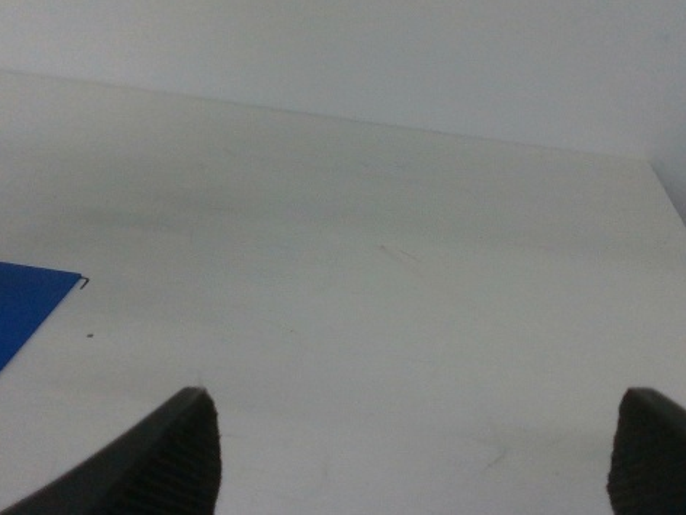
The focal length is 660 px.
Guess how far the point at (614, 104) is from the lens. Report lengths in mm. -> 613 millimeters
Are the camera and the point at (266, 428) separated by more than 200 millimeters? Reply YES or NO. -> YES
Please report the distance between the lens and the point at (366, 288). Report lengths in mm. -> 413 millimeters
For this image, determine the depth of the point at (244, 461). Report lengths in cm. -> 29.3 centimeters
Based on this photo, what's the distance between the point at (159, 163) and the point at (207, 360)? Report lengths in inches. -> 9.5 inches
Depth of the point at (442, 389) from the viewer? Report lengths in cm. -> 34.0 centimeters
